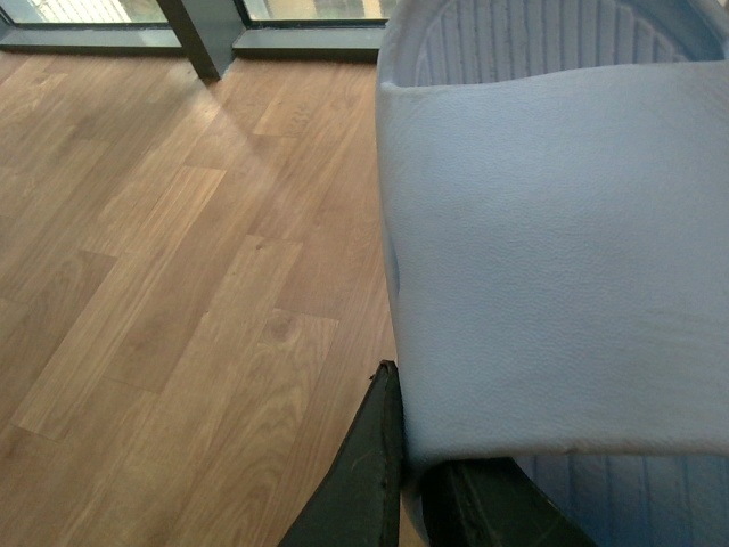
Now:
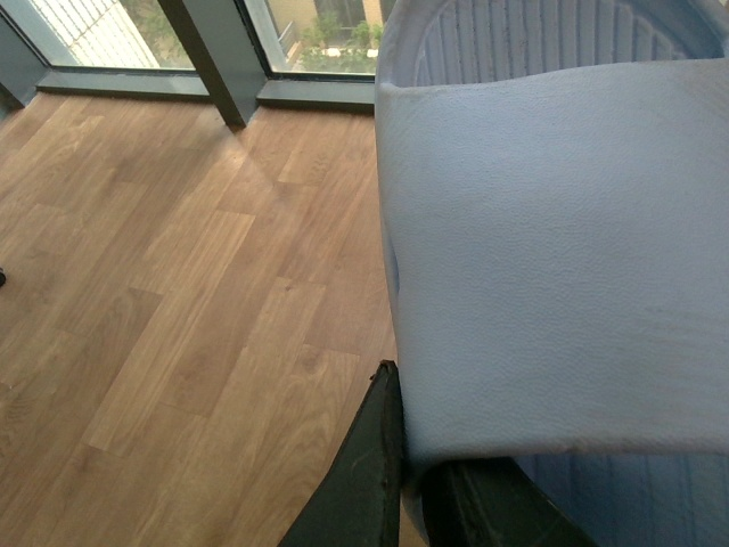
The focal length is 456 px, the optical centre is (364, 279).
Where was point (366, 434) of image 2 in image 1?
on the gripper
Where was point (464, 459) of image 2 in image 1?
on the gripper
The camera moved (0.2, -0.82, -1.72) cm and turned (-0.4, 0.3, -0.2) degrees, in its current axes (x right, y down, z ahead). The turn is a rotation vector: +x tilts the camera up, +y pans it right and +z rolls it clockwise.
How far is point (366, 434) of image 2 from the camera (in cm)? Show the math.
Match in image 1: it moves with the camera, so can't triangulate
Depth ≈ 7.0 cm
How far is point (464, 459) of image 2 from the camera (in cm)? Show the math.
Match in image 1: it moves with the camera, so can't triangulate
Depth ≈ 6.5 cm
